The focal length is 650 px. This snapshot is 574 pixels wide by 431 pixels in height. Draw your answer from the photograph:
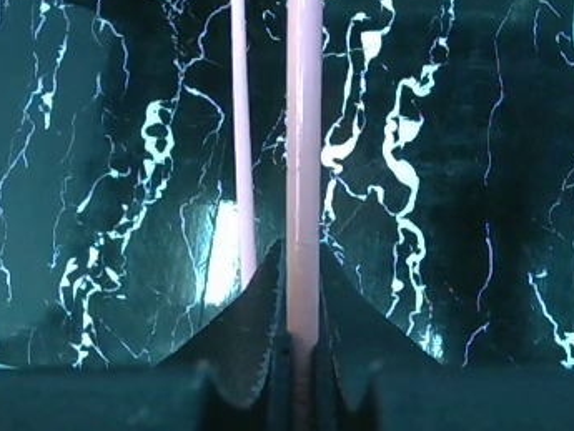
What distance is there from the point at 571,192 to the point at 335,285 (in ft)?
1.038

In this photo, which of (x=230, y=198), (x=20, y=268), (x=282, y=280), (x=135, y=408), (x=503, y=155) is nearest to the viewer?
(x=135, y=408)

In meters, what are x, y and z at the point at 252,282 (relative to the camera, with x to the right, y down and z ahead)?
(-0.006, 0.012, 0.116)

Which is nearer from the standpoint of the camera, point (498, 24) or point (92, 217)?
point (498, 24)

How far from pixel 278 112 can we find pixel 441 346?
183 mm

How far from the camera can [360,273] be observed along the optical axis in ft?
1.367

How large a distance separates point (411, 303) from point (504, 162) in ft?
0.343

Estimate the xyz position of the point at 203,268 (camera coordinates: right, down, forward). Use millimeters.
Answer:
(-56, 35, 445)

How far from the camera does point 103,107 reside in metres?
0.469

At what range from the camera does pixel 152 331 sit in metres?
0.454

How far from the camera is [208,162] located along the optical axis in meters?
0.446

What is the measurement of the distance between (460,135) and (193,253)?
0.631 feet

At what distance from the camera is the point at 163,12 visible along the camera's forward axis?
45.8 centimetres

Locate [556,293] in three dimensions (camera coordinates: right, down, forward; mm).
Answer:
(161, 46, 385)

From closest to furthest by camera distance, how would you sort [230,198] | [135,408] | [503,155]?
[135,408] → [503,155] → [230,198]

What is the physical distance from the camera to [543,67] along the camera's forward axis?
15.32 inches

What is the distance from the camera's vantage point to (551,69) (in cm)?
38.8

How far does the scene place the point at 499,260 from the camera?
39.4 centimetres

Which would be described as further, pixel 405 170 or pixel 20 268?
pixel 20 268

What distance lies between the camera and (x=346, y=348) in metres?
0.086

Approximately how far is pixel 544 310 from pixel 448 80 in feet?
0.498

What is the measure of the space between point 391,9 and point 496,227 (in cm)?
15.5

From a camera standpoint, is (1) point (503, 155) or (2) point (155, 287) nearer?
(1) point (503, 155)
